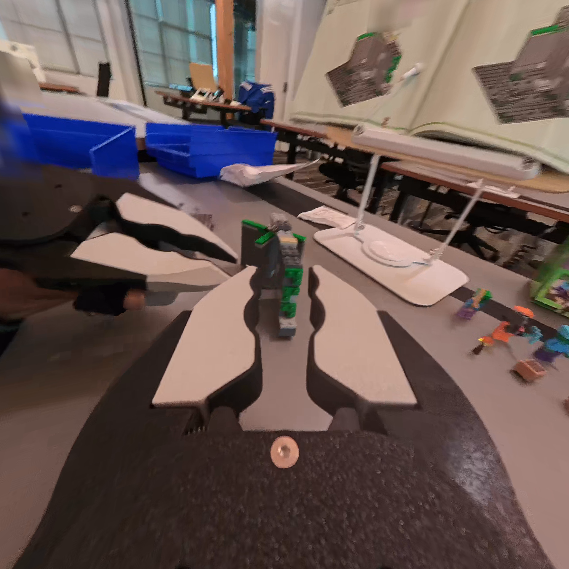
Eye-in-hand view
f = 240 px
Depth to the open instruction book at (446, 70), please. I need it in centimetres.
Estimated at 27.9 centimetres.

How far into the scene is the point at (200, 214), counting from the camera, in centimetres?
I'd say 42.4 centimetres.

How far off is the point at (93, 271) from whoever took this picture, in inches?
The depth is 5.3 inches.

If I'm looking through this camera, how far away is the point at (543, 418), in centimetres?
I'd say 20.8 centimetres.

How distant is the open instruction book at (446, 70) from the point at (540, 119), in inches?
Approximately 4.5 inches.

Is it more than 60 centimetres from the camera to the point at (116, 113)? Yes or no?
Yes

